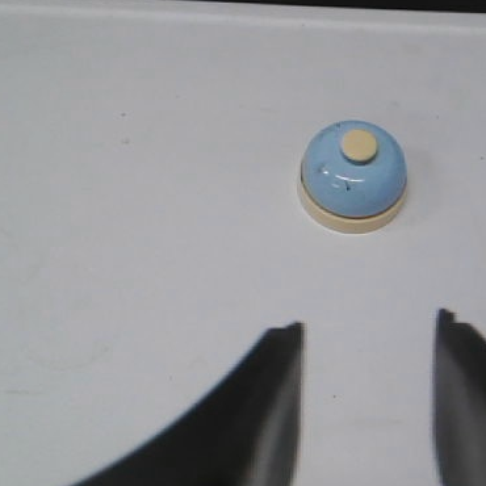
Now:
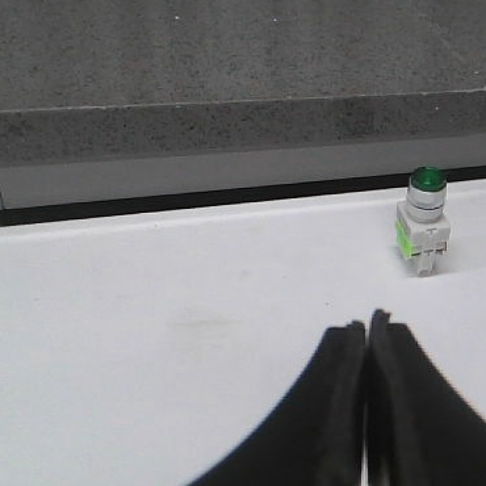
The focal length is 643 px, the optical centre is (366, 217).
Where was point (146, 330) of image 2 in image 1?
[288, 154]
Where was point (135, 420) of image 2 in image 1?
[274, 256]
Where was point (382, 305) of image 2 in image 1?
out of view
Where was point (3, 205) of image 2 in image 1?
out of view
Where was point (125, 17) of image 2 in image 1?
out of view
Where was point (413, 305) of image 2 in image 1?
out of view
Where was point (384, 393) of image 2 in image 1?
on the gripper
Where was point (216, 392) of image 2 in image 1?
[355, 240]
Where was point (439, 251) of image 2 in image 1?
out of view
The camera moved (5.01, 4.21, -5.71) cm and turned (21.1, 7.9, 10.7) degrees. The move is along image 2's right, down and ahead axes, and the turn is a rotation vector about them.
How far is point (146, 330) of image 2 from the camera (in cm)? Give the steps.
Match in image 1: (288, 154)
Lens distortion: small
With the camera's turn undone = (288, 154) rotated by (-21.1, -7.9, -10.7) degrees = (203, 422)
Shift in y = 422 − 330 = 92 px
Pixels from centre = 422 − 217 = 205 px
Depth = (focal length × move down − pixels from centre × move ahead) / shift = (643 × 4.21 − 205 × (-5.71)) / 92 = (2707.03 − (-1170.55)) / 92 = 3877.58 / 92 = 42.1 cm
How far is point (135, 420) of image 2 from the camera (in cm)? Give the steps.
Match in image 1: (274, 256)
Lens distortion: small
With the camera's turn undone = (274, 256) rotated by (-21.1, -7.9, -10.7) degrees = (200, 544)
Shift in y = 544 − 420 = 124 px
Pixels from centre = 544 − 217 = 327 px
Depth = (focal length × move down − pixels from centre × move ahead) / shift = (643 × 4.21 − 327 × (-5.71)) / 124 = (2707.03 − (-1867.17)) / 124 = 4574.2 / 124 = 36.9 cm
